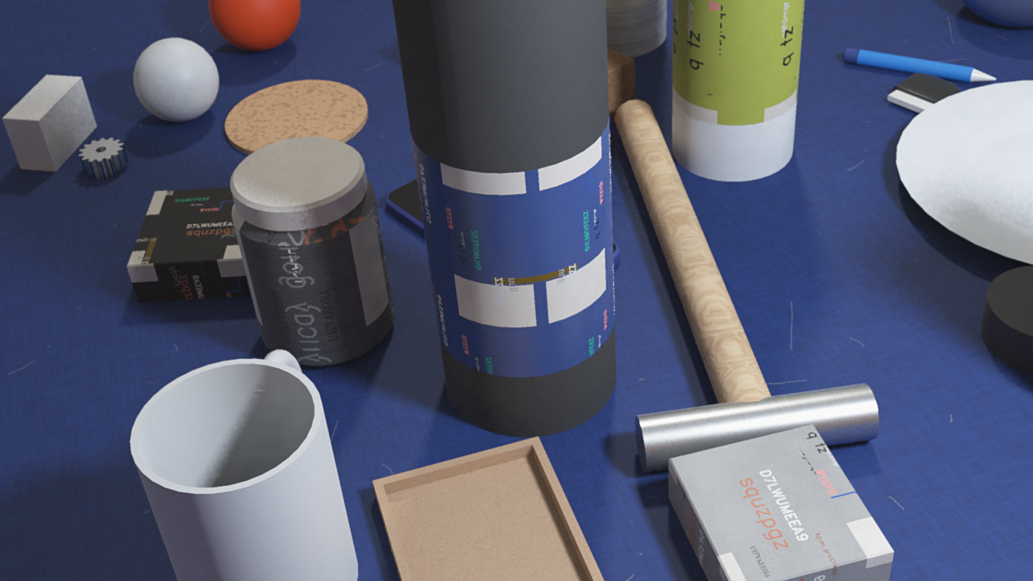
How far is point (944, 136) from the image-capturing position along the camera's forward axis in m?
0.80

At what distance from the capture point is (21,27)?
1.03 meters

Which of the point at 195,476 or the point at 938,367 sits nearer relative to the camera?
the point at 195,476

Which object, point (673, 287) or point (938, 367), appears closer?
point (938, 367)

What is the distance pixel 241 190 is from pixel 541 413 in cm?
18.3

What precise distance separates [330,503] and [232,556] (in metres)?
0.04

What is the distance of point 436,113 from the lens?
1.741 feet

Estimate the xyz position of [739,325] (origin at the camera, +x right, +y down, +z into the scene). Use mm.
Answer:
(113, 18, 656)

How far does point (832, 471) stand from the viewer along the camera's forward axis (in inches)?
22.29

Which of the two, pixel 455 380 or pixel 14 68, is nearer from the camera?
pixel 455 380

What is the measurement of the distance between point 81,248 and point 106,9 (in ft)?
1.10

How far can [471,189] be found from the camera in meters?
0.55

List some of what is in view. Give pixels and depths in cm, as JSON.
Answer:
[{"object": "ball", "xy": [175, 79], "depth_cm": 85.8}, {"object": "gear", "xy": [103, 158], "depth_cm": 83.9}]

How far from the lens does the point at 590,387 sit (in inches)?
24.75

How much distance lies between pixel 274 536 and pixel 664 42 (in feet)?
1.81

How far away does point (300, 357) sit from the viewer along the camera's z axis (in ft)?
2.21

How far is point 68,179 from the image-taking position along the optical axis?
84.8cm

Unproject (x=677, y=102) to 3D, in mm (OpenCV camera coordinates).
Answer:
(98, -115, 788)
